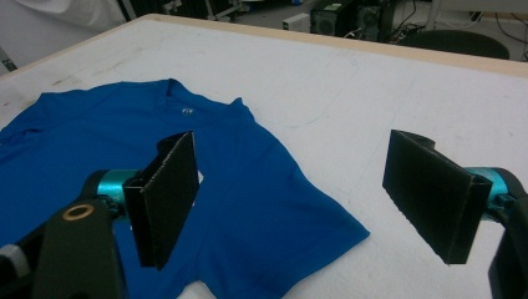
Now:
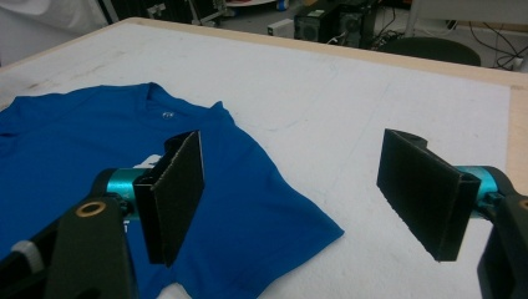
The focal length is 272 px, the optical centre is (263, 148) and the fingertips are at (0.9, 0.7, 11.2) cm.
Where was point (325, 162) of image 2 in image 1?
[348, 161]
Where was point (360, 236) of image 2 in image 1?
[387, 237]
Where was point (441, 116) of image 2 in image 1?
[471, 113]
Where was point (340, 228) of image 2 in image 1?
[366, 229]
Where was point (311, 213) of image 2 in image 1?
[335, 213]
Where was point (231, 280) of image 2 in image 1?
[253, 281]
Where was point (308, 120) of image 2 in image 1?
[329, 117]
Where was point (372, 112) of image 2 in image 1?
[397, 109]
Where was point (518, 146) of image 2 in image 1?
out of view
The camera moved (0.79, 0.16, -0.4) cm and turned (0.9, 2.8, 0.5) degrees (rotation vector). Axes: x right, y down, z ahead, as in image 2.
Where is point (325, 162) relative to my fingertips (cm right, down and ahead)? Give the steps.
In image 1: (348, 161)
Lens distortion: small
Without the rotation = (348, 161) rotated by (-0.9, -2.8, -0.5) degrees = (334, 164)
Disparity in x = 334 - 325 = 9 px, too small to triangulate
Depth ≈ 26.1 cm
Right of the camera = (x - centre x) * depth / focal length = (325 - 263) * 26.1 / 272 = 5.9 cm
Down from the camera = (y - centre y) * depth / focal length = (162 - 148) * 26.1 / 272 = 1.3 cm
From the fingertips = (right, down, depth) - fingertips = (5.9, 1.3, 26.1) - (0.9, 0.7, 11.2) = (5.0, 0.6, 14.9) cm
Between the fingers? no
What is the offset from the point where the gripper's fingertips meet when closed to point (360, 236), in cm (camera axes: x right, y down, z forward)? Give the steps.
In image 1: (387, 237)
Lens distortion: small
Without the rotation = (387, 237) rotated by (-0.9, -2.8, -0.5) degrees = (373, 239)
Disparity in x = 373 - 360 = 13 px
Pixels from centre = 373 - 263 = 110 px
Depth = (focal length * move right - pixels from centre * move ahead) / disparity = (272 * 0.79 - 110 * (-0.4)) / 13 = (214.88 - (-44)) / 13 = 258.88 / 13 = 19.9 cm
Right of the camera = (x - centre x) * depth / focal length = (360 - 263) * 19.9 / 272 = 7.1 cm
Down from the camera = (y - centre y) * depth / focal length = (236 - 148) * 19.9 / 272 = 6.4 cm
From the fingertips = (right, down, depth) - fingertips = (7.1, 6.4, 19.9) - (0.9, 0.7, 11.2) = (6.2, 5.7, 8.7) cm
Between the fingers? no
